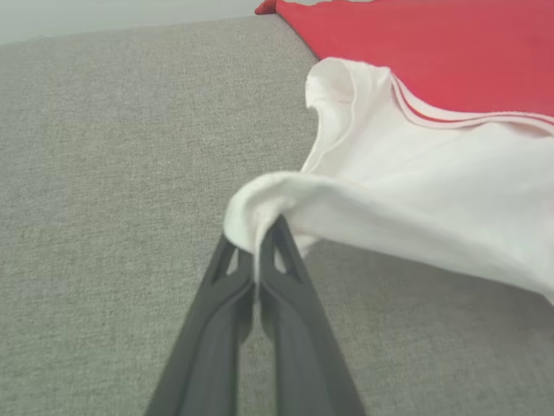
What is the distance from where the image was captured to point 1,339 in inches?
6.16

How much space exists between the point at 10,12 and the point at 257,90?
1.473 feet

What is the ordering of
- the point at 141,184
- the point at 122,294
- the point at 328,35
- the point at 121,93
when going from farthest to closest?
the point at 328,35, the point at 121,93, the point at 141,184, the point at 122,294

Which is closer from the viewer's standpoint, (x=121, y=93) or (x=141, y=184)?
(x=141, y=184)

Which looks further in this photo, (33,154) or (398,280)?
(33,154)

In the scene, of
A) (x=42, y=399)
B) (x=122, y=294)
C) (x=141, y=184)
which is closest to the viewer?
(x=42, y=399)

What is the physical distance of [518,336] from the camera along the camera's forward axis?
156mm

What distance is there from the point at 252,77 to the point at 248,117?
1.91 inches

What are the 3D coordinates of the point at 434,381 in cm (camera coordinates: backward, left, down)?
(-14.6, -5.8, 6.4)

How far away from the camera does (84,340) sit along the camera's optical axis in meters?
0.156

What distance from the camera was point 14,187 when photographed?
0.210 metres

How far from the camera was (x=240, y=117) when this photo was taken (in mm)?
243

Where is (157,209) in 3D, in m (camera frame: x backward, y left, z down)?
(-0.196, 0.060, 0.001)

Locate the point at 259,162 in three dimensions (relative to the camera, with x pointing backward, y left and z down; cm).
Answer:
(-21.5, 1.0, -2.5)

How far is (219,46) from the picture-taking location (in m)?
0.316

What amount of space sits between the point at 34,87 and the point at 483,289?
0.316 meters

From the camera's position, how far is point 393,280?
0.557ft

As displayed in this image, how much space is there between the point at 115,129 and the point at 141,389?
0.519 ft

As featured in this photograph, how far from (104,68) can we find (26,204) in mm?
143

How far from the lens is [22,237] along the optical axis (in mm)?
187

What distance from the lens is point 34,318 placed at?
0.162m

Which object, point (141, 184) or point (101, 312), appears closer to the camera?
point (101, 312)
